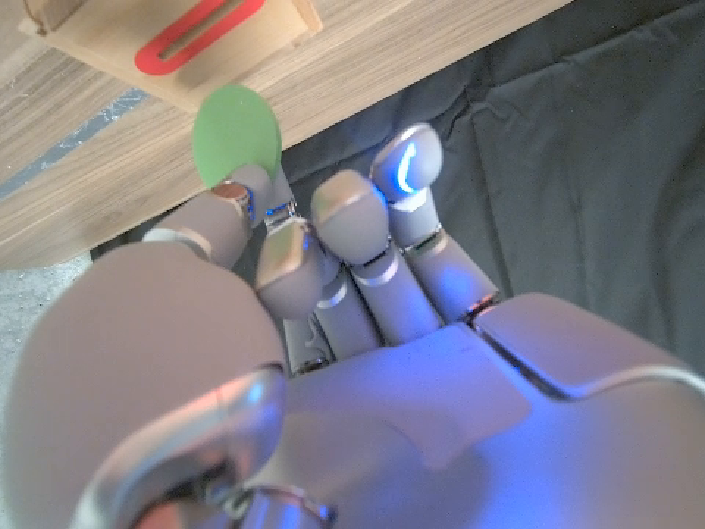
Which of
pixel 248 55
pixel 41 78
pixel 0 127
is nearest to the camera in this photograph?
pixel 248 55

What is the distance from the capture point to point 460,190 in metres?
0.507

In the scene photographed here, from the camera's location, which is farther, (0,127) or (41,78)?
(0,127)

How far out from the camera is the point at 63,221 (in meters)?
0.465

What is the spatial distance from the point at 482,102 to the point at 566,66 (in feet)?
0.349

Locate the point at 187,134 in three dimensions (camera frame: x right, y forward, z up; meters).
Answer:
(-0.200, 0.380, 0.144)

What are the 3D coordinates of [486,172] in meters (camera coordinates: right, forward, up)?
(0.192, 0.500, 0.122)

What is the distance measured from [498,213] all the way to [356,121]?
0.818ft

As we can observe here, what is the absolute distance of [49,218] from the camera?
440 mm

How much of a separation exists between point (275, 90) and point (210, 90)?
0.670 ft

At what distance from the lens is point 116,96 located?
0.280 m

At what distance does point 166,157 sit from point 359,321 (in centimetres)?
42.3

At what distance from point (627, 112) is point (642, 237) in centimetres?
15.4

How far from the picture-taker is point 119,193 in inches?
17.77

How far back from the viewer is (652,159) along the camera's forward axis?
0.476 metres

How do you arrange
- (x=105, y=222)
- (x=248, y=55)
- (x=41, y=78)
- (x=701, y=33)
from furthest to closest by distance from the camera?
(x=105, y=222)
(x=701, y=33)
(x=41, y=78)
(x=248, y=55)

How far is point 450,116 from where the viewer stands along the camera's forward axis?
0.498 meters

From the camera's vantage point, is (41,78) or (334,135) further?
(334,135)

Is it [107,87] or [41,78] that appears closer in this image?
[41,78]

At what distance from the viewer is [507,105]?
487mm

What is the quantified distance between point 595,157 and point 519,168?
0.309ft

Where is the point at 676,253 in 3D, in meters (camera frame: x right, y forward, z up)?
(0.432, 0.485, 0.013)

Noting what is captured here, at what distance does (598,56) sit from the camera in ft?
1.531
